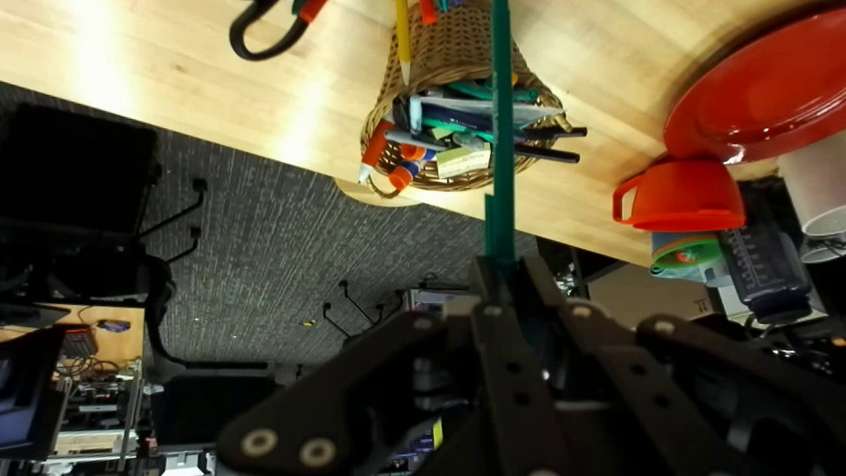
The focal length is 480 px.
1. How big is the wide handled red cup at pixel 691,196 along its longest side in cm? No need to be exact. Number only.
17
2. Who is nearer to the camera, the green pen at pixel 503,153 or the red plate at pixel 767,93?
green pen
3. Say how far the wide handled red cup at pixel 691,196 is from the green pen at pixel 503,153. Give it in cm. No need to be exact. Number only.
56
